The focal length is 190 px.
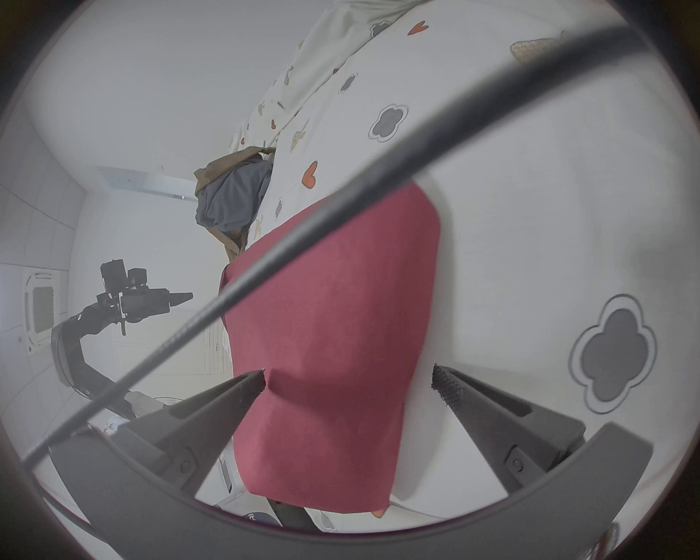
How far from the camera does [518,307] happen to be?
0.07 metres

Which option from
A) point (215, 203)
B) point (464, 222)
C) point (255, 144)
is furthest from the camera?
point (255, 144)

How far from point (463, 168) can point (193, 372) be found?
2.73m

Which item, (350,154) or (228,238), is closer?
(350,154)

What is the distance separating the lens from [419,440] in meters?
0.09

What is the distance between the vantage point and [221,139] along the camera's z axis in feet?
3.39

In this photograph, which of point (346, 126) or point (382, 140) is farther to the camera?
point (346, 126)

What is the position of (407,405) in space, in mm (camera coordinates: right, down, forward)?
(37, 81, 105)

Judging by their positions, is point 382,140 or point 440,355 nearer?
point 440,355

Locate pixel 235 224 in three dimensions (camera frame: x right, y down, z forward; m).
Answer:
(-0.373, -0.182, 0.550)

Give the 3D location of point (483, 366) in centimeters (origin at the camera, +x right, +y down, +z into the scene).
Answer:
(6.7, 4.3, 7.6)

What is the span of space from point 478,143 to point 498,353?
0.386ft

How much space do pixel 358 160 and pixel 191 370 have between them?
2.66m

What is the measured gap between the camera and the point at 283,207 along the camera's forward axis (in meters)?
0.34

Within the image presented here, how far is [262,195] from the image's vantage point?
0.51m

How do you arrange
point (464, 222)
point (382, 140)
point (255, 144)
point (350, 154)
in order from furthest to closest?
point (255, 144)
point (350, 154)
point (382, 140)
point (464, 222)

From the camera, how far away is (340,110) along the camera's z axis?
22.0cm

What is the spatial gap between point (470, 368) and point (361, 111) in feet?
0.90

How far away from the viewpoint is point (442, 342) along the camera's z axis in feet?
0.31

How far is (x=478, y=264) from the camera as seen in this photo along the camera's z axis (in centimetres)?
8.5

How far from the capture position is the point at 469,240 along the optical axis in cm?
8.9

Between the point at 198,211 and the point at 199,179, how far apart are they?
0.11 m
